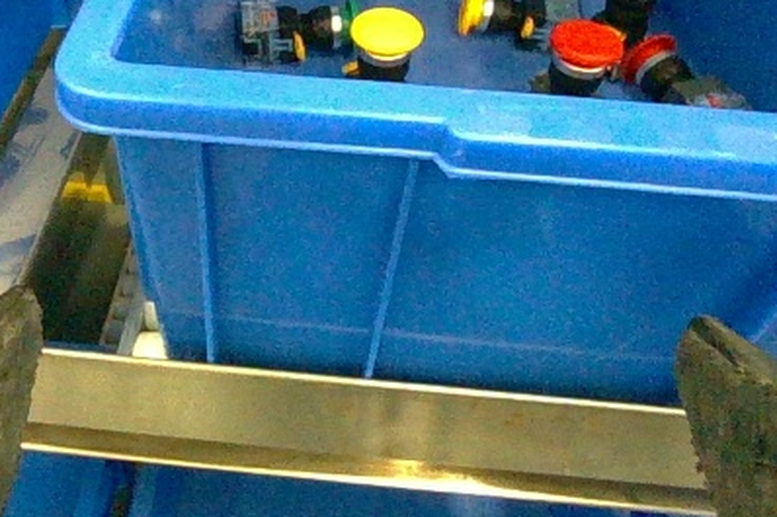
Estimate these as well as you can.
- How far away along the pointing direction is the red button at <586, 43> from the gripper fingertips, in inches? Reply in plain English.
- The approach-axis offset between the TCP and the red button at <586, 43> is 14.2 in.
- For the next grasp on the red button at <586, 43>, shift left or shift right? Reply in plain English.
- Measured against the claw, the red button at <586, 43> lies right.
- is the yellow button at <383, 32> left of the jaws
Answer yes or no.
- no
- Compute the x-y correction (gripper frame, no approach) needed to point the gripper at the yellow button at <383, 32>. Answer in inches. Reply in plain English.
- To line the gripper up with the yellow button at <383, 32> in its own frame, it should move 2.0 in right and 3.7 in down.
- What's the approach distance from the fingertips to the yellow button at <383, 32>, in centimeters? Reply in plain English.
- The remaining forward travel before the fingers are even with the yellow button at <383, 32> is 34.4 cm.
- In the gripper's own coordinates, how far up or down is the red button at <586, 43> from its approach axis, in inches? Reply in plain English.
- The gripper's vertical error to the red button at <586, 43>, expressed in its own frame, is 4.3 in down.
